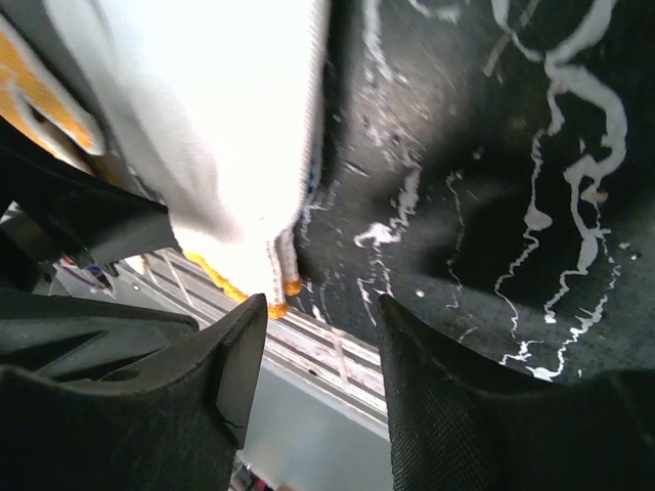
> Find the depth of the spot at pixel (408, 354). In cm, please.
9.2 cm
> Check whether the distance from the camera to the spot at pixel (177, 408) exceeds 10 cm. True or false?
false
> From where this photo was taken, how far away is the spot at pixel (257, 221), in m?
0.171 m
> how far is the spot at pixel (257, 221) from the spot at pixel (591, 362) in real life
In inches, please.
5.3 in
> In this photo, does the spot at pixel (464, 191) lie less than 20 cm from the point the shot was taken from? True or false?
true
